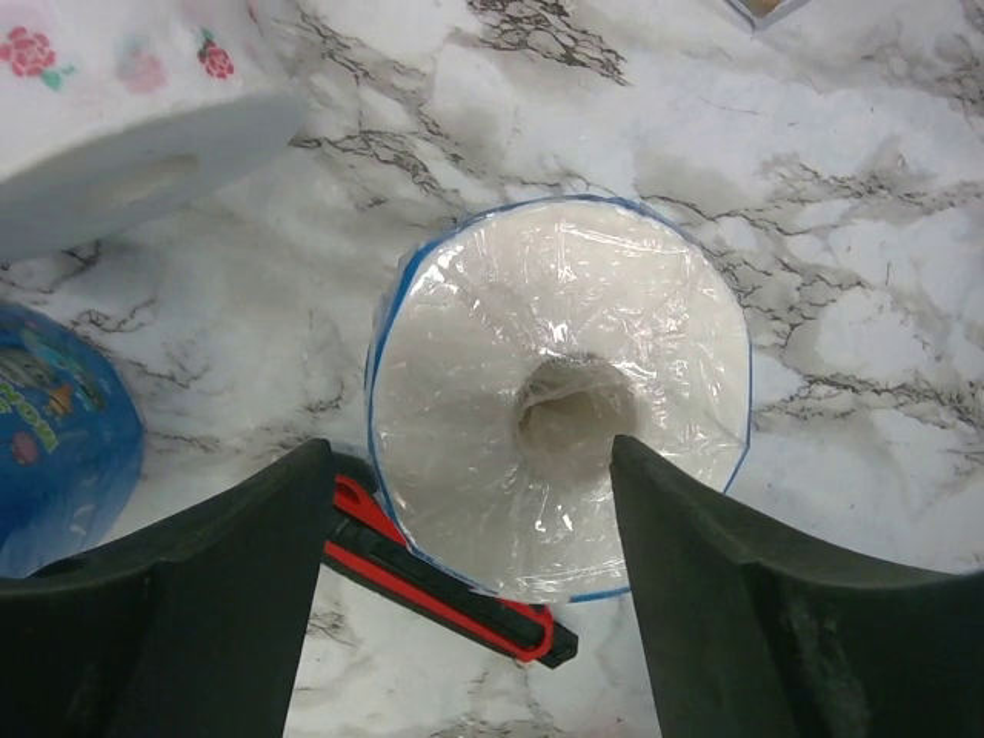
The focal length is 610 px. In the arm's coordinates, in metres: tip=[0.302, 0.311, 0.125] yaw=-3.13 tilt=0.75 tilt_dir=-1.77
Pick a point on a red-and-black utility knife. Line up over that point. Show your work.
Red-and-black utility knife: at (366, 549)
Where the gripper would land: (468, 447)
Offset right in the picture ≈ -0.029 m
Offset up in the picture ≈ -0.064 m
Picture right, in the arm's axes = (cos(yaw), sin(yaw)) = (cos(-3.13), sin(-3.13)) = (-1.000, -0.012)
Picture up, in the arm's axes = (-sin(yaw), cos(yaw)) = (0.012, -1.000)
Move = offset right * picture right + offset up * picture up = -0.029 * (-1.000, -0.012) + (-0.064) * (0.012, -1.000) = (0.028, 0.064) m
Goal = tip + move = (0.302, 0.311) + (0.028, 0.064) = (0.330, 0.375) m
Distance to move = sqrt(0.028^2 + 0.064^2) = 0.070 m
Lined up to begin with (within 0.02 m)? 0.070 >= 0.02, so no
